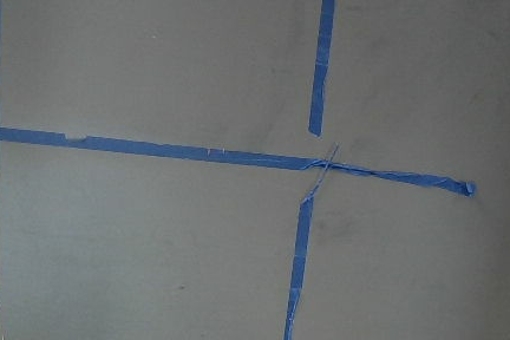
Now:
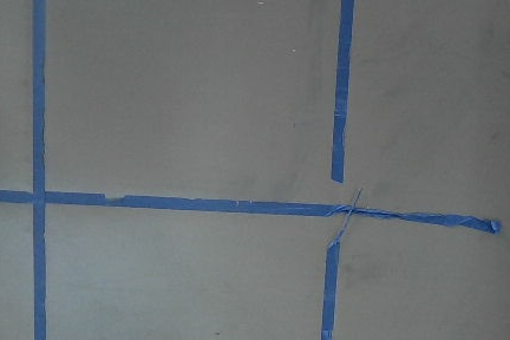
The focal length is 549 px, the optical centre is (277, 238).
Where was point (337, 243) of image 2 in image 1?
[310, 199]
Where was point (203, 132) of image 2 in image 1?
[175, 73]
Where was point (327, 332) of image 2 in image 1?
[296, 289]
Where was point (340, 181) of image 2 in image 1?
[318, 134]
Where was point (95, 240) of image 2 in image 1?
[52, 183]
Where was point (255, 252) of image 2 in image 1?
[225, 203]
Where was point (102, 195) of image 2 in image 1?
[61, 135]
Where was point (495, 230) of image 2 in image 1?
[469, 193]
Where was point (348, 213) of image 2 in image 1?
[324, 167]
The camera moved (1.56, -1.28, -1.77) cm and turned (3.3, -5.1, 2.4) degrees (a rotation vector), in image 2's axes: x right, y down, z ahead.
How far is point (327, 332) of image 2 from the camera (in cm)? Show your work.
In image 1: (296, 289)
Lens distortion: small
Corrected for the turn = (296, 289) rotated by (-3.3, 5.1, -2.4) degrees = (348, 320)
Disparity in x = 348 - 327 = 21 px
Pixels from centre = 348 - 277 = 71 px
Depth = (focal length * move right - pixels from centre * move ahead) / disparity = (549 * 1.56 - 71 * (-1.77)) / 21 = (856.44 - (-125.67)) / 21 = 982.11 / 21 = 46.8 cm
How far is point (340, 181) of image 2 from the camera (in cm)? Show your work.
In image 1: (318, 134)
Lens distortion: small
Corrected for the turn = (318, 134) rotated by (-3.3, 5.1, -2.4) degrees = (363, 163)
Disparity in x = 363 - 340 = 23 px
Pixels from centre = 363 - 277 = 86 px
Depth = (focal length * move right - pixels from centre * move ahead) / disparity = (549 * 1.56 - 86 * (-1.77)) / 23 = (856.44 - (-152.22)) / 23 = 1008.66 / 23 = 43.9 cm
